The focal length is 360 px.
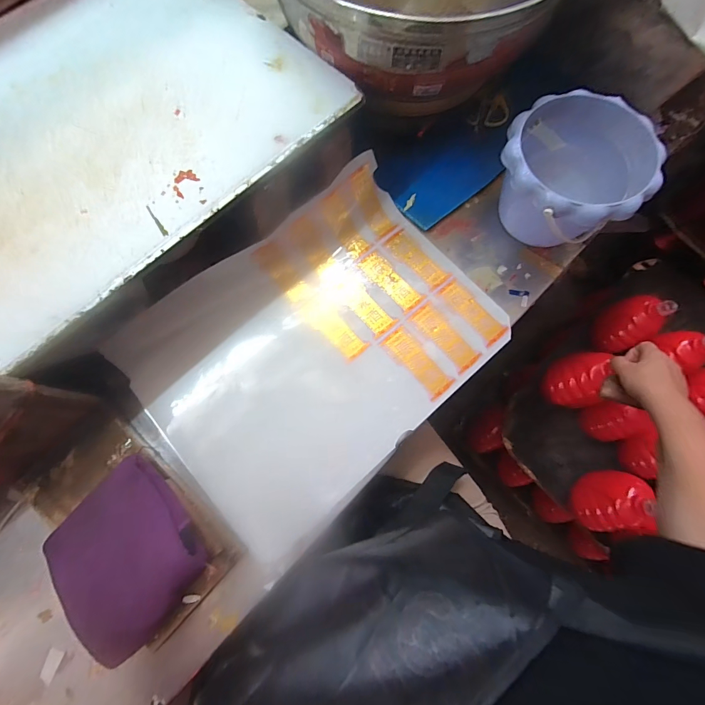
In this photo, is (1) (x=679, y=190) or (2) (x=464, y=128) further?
(1) (x=679, y=190)

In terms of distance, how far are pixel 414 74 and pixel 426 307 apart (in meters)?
0.240

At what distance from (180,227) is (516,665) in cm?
40.2

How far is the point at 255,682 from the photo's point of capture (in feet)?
0.792

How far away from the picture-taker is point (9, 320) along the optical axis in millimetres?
314

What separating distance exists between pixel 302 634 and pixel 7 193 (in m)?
0.474

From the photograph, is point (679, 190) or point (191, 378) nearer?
point (191, 378)

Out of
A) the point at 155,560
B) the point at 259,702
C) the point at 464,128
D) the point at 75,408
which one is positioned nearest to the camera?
the point at 259,702

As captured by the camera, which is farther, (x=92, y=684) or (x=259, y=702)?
(x=92, y=684)

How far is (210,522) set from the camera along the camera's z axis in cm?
36.9

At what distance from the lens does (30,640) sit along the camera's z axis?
0.357 metres

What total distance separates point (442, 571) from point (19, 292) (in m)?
0.414

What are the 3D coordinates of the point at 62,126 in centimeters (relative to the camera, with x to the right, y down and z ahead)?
(-30.0, -23.3, 37.2)

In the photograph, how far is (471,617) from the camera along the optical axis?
213 mm

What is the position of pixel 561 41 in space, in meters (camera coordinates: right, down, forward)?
(0.280, -0.417, 0.481)

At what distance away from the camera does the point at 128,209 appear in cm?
34.2

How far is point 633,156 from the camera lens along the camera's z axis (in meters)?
0.392

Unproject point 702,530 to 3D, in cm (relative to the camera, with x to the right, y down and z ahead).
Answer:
(34.0, 17.2, 34.9)

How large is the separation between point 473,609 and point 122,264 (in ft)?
1.253

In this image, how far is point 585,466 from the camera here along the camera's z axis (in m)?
0.867

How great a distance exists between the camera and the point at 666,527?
39.0 cm

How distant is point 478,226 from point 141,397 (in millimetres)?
477

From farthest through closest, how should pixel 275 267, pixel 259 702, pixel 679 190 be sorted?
pixel 679 190, pixel 275 267, pixel 259 702
